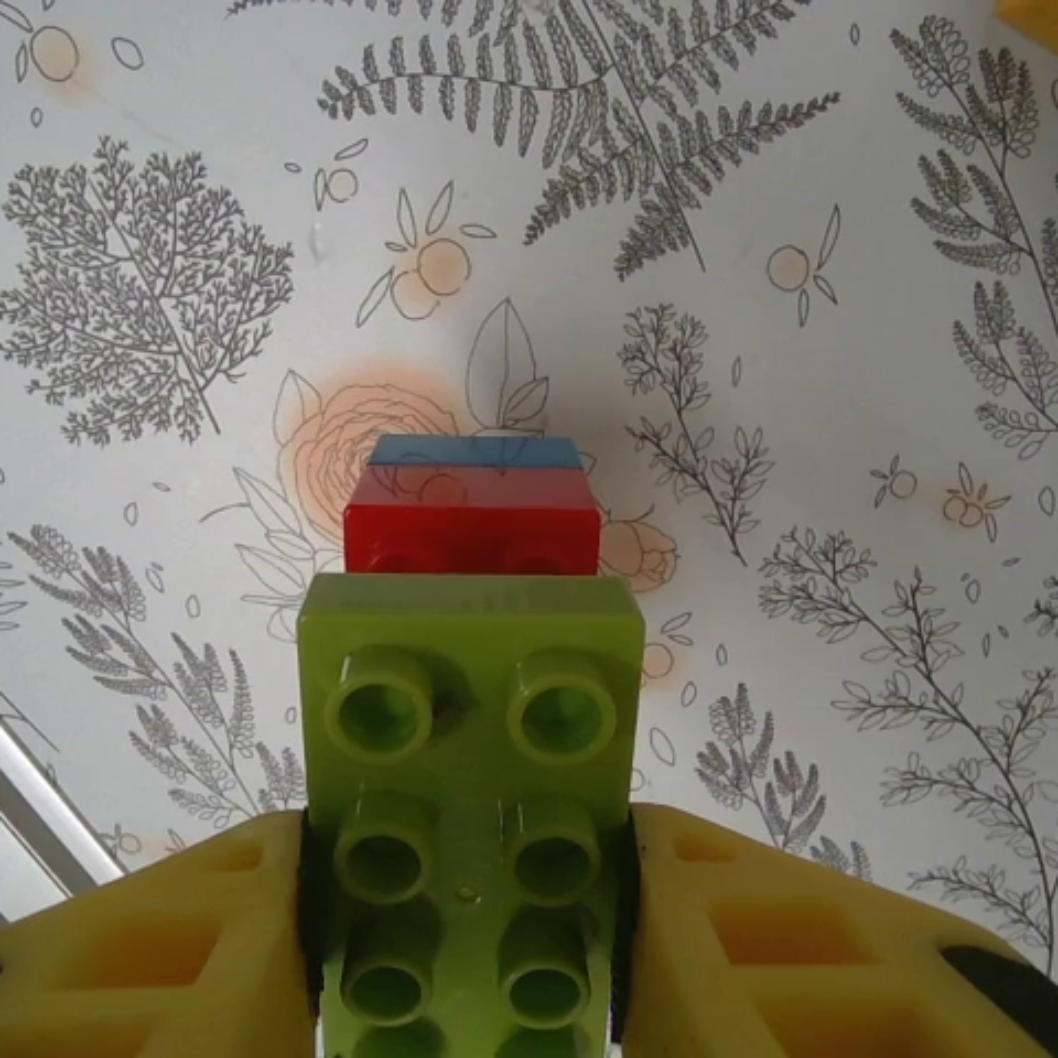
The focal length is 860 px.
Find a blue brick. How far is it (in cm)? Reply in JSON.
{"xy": [474, 452], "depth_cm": 12.8}
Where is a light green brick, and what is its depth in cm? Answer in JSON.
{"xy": [470, 752], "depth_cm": 8.2}
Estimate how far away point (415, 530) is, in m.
0.10
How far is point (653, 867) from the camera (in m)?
0.08
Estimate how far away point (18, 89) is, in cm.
16.1
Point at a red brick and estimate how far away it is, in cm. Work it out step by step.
Location: (470, 536)
Edges: (344, 518), (598, 521)
Apparent span = sqrt((598 - 344)**2 + (521 - 518)**2) = 254 px
Physical span ~ 3.1 cm
Depth = focal length * physical span / apparent span = 860 * 3.1 / 254 = 10.5 cm
